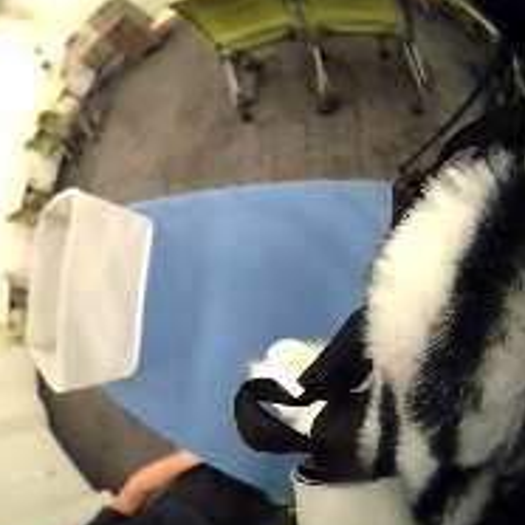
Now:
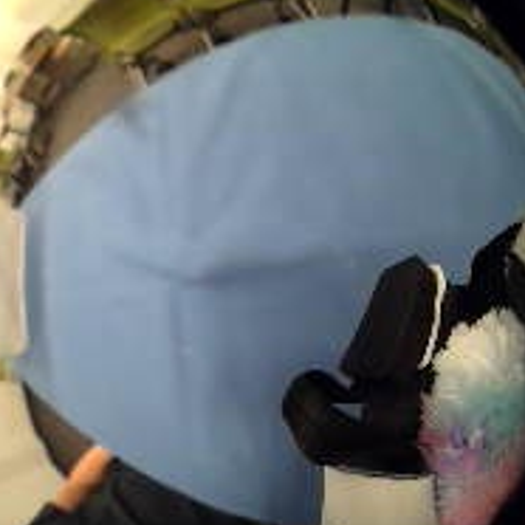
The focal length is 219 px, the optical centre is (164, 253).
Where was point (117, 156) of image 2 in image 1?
[341, 242]
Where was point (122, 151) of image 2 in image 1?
[349, 239]
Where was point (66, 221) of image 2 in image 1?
[251, 276]
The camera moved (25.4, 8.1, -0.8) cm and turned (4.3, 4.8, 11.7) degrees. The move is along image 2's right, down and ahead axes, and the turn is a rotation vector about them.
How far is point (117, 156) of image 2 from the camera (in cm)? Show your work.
In image 1: (341, 242)
Lens distortion: too large to triangulate
Depth ≈ 25.3 cm
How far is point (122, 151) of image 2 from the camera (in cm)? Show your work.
In image 1: (349, 239)
Lens distortion: too large to triangulate
Depth ≈ 24.8 cm
